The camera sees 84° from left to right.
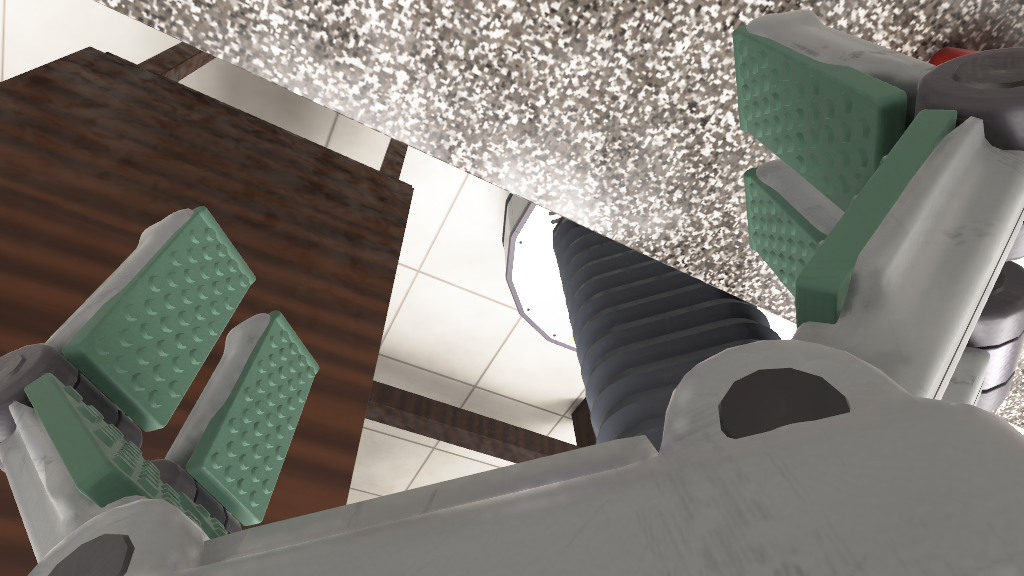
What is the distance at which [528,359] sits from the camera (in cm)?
186.9

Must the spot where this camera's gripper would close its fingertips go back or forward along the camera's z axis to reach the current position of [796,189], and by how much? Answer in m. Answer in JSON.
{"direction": "back", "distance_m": 0.018}

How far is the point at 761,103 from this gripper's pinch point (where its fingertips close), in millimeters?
59

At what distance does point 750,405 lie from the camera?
0.04 m

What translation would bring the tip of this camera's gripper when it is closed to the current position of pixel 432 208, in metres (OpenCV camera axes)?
(-0.211, -0.201, 1.409)

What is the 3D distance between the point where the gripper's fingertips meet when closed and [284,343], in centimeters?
5.8

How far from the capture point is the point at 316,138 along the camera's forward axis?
4.630ft

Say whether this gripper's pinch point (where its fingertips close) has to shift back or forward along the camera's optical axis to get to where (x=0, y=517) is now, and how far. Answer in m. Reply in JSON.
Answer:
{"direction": "forward", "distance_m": 0.209}

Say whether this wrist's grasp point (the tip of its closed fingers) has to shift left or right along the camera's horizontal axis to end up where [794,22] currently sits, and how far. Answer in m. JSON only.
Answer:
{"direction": "right", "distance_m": 0.053}

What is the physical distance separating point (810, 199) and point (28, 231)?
62.6cm

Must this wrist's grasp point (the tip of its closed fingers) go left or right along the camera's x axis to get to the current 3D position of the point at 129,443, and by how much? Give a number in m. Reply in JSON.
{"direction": "left", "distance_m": 0.051}

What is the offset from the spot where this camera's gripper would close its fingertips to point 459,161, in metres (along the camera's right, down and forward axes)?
(-0.043, -0.101, 0.389)

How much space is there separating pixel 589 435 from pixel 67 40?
1724mm

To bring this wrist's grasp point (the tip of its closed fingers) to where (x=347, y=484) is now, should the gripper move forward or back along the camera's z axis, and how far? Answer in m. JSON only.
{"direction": "forward", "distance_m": 0.335}

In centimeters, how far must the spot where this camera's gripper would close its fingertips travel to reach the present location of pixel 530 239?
118.6

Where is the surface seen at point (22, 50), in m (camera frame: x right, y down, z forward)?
(-1.092, -0.530, 1.265)

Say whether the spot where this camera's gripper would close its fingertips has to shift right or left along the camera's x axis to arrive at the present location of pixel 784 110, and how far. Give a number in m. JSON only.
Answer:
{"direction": "right", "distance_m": 0.051}

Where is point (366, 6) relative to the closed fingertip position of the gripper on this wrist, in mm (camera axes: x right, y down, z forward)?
(-108, -205, 313)

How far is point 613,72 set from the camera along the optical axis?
1.570 feet
